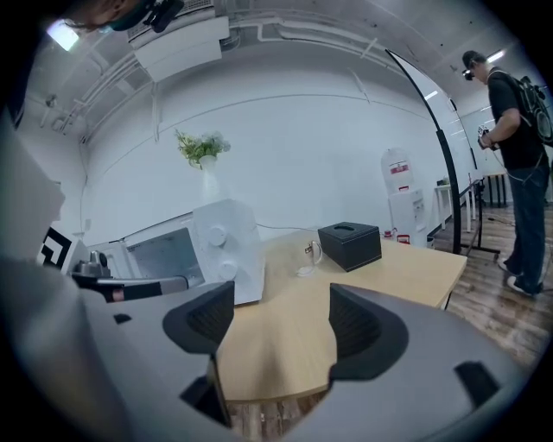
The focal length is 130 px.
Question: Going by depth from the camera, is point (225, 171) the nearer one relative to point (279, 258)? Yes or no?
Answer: No.

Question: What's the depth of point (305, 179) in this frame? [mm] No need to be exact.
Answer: Approximately 1136 millimeters.

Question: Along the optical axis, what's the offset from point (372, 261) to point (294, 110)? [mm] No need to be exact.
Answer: Approximately 791 millimeters.

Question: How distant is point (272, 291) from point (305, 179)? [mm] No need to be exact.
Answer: Approximately 1016 millimeters.

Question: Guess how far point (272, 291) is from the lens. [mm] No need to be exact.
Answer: Approximately 329 millimeters.

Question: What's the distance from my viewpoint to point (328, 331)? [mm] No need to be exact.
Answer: Approximately 168 millimeters.

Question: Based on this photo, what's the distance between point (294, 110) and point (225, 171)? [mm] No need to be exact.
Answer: Approximately 941 millimeters.

